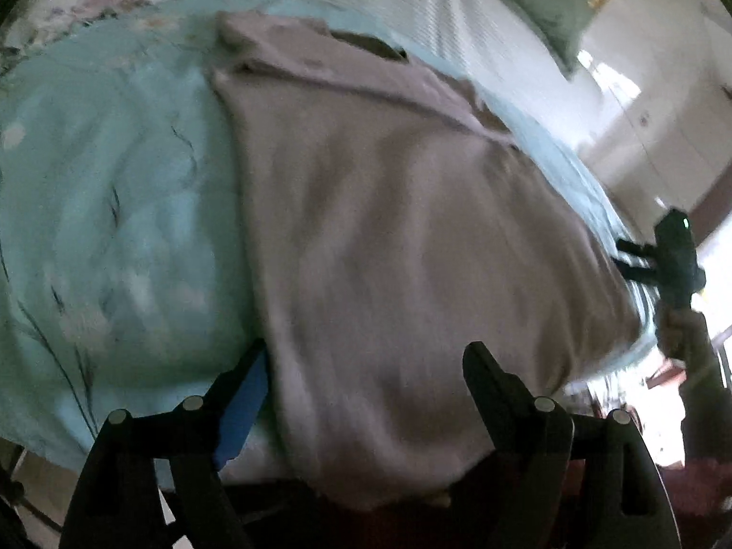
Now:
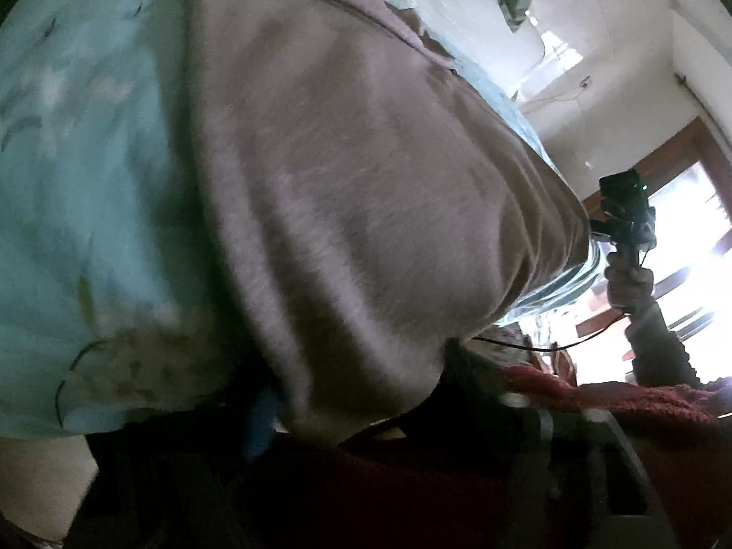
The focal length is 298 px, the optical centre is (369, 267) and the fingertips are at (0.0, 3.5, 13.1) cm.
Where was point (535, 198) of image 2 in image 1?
[584, 294]
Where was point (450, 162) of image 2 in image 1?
[495, 286]
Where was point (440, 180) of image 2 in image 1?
[482, 313]
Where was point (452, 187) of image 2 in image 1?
[492, 320]
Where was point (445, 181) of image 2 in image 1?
[486, 313]
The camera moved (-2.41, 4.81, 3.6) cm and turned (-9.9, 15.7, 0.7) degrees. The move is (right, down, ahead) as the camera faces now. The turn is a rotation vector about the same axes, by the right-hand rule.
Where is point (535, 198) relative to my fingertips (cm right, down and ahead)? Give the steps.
Match in image 1: (584, 294)
Lens distortion: too large to triangulate
Depth by eye ≈ 25.0 cm
Right of the camera ≈ 16.0 cm
Down from the camera ≈ -6.7 cm
Offset = (right, down, depth) - fingertips = (16.0, -6.7, 25.0) - (0.0, 3.5, 13.1) = (16.0, -10.2, 11.9) cm
Between the fingers? no
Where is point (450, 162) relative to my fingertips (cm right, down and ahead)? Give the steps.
Match in image 1: (495, 286)
Lens distortion: too large to triangulate
Depth by eye ≈ 17.3 cm
Right of the camera ≈ 5.1 cm
Down from the camera ≈ -6.6 cm
Offset = (right, down, depth) - fingertips = (5.1, -6.6, 17.3) - (0.0, 3.5, 13.1) = (5.1, -10.1, 4.2) cm
Between the fingers? no
